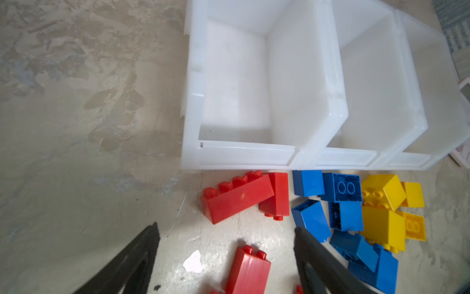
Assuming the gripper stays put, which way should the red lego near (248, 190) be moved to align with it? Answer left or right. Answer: left
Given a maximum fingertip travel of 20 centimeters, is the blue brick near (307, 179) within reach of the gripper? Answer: yes
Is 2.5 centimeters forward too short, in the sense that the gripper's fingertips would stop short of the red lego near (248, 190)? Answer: yes
